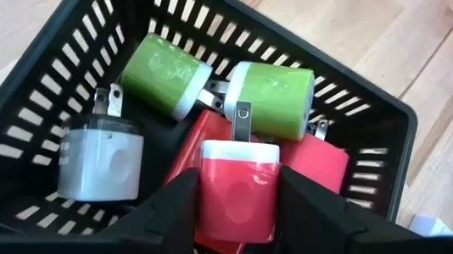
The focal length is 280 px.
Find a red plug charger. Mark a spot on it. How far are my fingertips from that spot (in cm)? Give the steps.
Where the fingertips would meet: at (239, 176), depth ~ 11.0 cm
Red plug charger: at (237, 189), depth ~ 9.4 cm
Ahead = object depth - fingertip depth = 9.4 - 11.0 = -1.6 cm
Right of the fingertips ~ -0.2 cm
Down from the fingertips ~ 0.2 cm
Straight-line distance = sqrt(ahead**2 + right**2 + down**2) = sqrt((-1.6)**2 + (-0.2)**2 + 0.2**2) = 1.6 cm
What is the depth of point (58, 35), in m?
0.092
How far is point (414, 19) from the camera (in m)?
0.221
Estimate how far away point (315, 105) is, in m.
0.144
